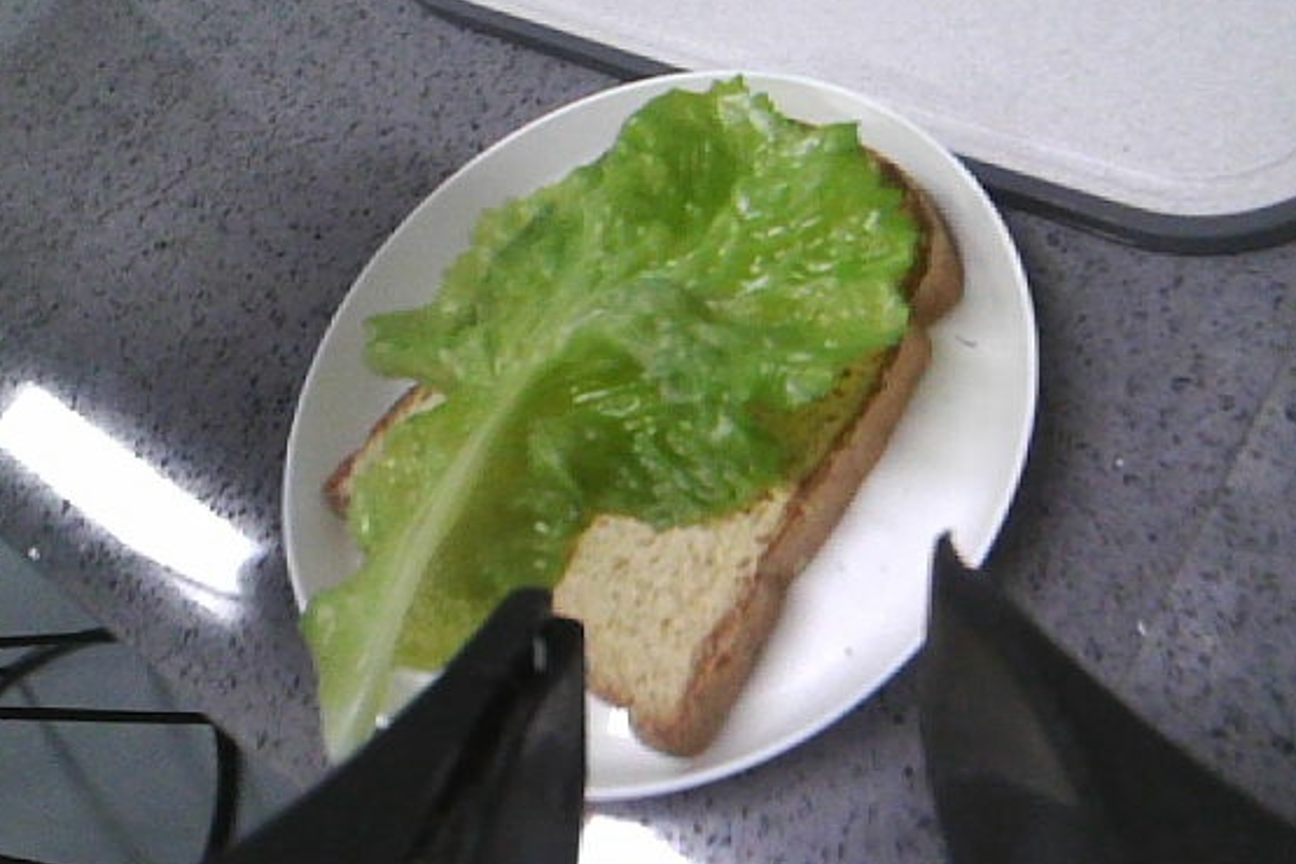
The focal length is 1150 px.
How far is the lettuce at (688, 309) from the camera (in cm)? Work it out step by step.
Real span: about 14.1 cm
Endpoints: (353, 535), (882, 179)
Span in the image = sqrt((882 - 353)^2 + (535 - 179)^2) = 638 px
Distance = focal length * real span / span in the image = 1150 * 14.1 / 638 = 25.4 cm
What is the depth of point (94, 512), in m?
0.329
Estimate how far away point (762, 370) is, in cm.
22.3
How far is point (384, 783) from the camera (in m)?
0.078
